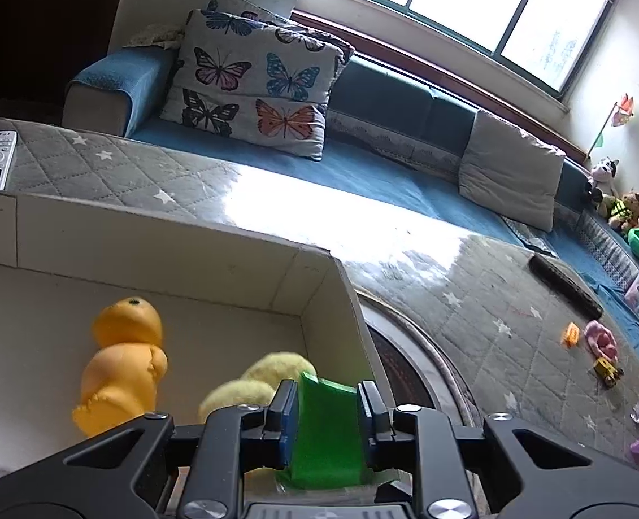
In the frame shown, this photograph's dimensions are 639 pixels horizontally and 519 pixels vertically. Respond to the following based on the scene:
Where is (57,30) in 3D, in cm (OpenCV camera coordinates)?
(-130.2, -117.2, 156.6)

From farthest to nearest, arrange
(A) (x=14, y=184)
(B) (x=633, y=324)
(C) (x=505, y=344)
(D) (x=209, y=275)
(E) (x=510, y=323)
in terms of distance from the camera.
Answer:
(B) (x=633, y=324) → (E) (x=510, y=323) → (C) (x=505, y=344) → (A) (x=14, y=184) → (D) (x=209, y=275)

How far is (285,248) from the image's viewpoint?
1.003ft

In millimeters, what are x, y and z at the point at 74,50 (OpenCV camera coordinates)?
(-1215, -1061, 1640)

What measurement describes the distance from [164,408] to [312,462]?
102 mm

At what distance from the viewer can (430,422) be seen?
94mm

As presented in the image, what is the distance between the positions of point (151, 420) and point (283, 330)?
9.56 inches

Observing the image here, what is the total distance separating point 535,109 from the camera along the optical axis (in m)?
2.52

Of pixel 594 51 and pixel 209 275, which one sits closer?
pixel 209 275

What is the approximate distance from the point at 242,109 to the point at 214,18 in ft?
1.25

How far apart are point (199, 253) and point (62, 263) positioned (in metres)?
0.11

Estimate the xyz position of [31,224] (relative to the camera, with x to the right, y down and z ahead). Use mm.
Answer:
(-203, -28, 245)

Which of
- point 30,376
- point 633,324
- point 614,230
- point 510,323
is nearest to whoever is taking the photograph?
point 30,376

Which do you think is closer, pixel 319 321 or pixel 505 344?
pixel 319 321

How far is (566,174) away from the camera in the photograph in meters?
2.05

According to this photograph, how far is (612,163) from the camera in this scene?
2.07 meters

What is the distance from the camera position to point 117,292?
11.40 inches

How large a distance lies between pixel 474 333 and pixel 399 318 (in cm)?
9.6

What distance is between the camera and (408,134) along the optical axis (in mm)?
1854

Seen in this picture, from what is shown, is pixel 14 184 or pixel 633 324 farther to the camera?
pixel 633 324

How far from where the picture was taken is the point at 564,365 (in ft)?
1.46

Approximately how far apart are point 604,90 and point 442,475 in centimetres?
310.9

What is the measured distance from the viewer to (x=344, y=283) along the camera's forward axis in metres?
0.30
